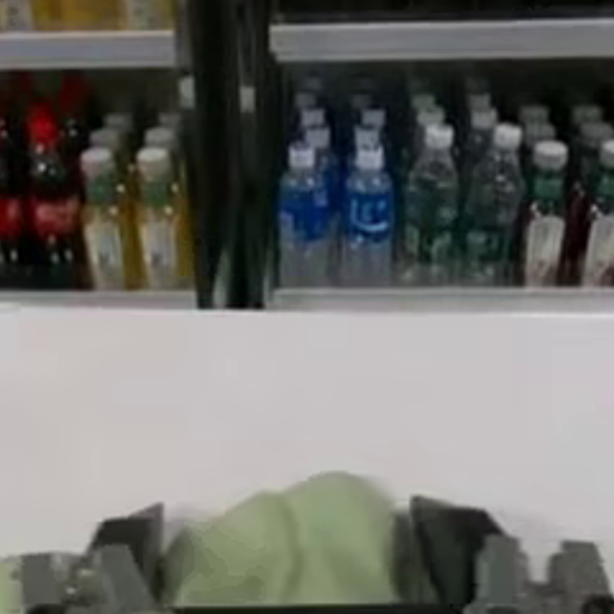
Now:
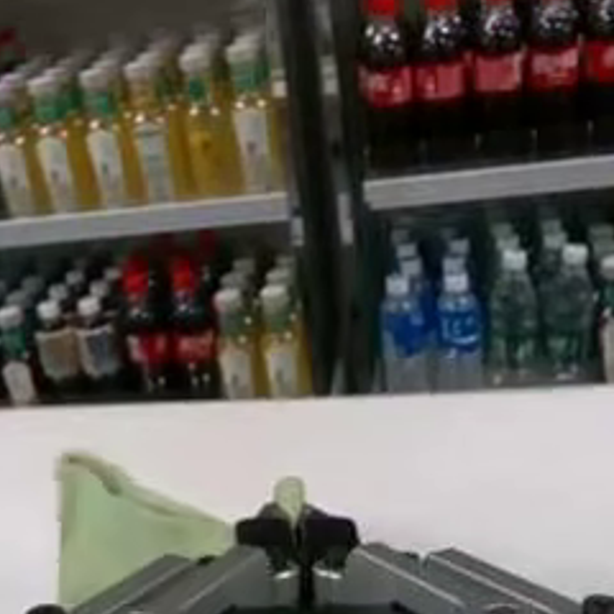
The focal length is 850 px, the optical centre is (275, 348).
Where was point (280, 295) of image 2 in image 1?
[161, 160]
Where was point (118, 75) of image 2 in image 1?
out of view
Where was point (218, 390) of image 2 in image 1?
[83, 272]
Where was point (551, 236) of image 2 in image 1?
[479, 114]
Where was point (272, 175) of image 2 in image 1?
[157, 7]
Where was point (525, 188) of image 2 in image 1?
[458, 50]
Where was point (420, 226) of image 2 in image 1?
[329, 92]
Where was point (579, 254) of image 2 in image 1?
[512, 136]
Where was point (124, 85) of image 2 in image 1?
out of view
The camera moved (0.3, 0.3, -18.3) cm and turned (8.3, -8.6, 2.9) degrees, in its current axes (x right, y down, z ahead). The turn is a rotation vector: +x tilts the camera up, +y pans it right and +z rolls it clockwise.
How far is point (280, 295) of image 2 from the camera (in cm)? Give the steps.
Match in image 1: (161, 160)
Lens distortion: small
Corrected for the turn = (161, 160) rotated by (-8.3, 8.6, -2.9) degrees = (284, 290)
Disparity in y = 290 − 295 = -5 px, too small to triangulate
Estimated depth ≈ 126.8 cm
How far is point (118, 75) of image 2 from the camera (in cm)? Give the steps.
Match in image 1: out of view, so can't triangulate
Estimated depth ≈ 121.7 cm
